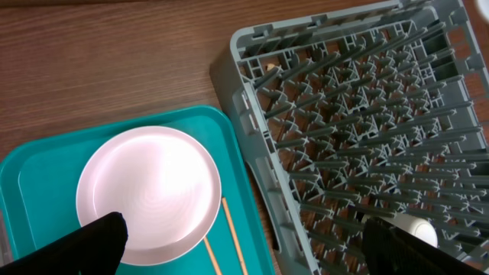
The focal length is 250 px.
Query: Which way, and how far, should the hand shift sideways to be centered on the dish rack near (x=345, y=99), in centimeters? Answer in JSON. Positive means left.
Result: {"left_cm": -18.9}
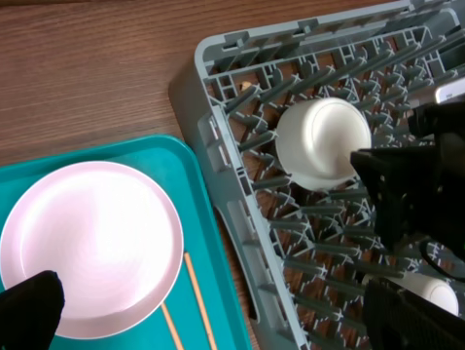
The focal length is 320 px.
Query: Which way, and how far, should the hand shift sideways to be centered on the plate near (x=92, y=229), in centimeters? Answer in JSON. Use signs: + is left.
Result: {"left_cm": 13.5}
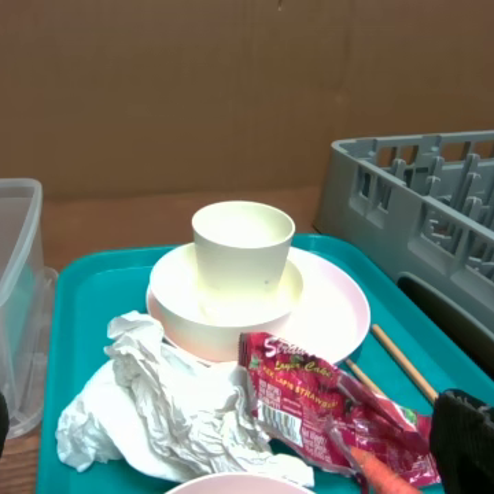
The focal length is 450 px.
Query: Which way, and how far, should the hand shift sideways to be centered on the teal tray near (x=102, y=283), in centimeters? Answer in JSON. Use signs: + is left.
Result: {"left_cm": 11.1}
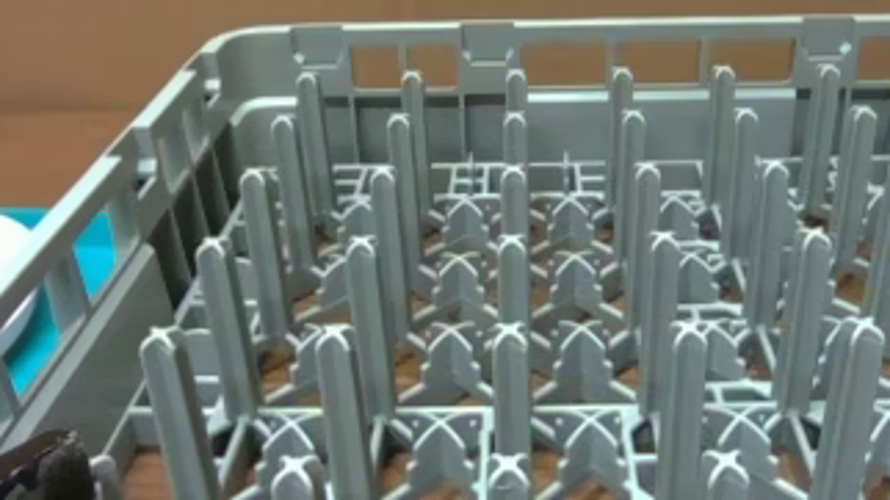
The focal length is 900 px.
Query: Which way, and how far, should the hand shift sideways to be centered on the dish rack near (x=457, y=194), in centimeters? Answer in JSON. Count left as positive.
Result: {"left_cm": 3.7}
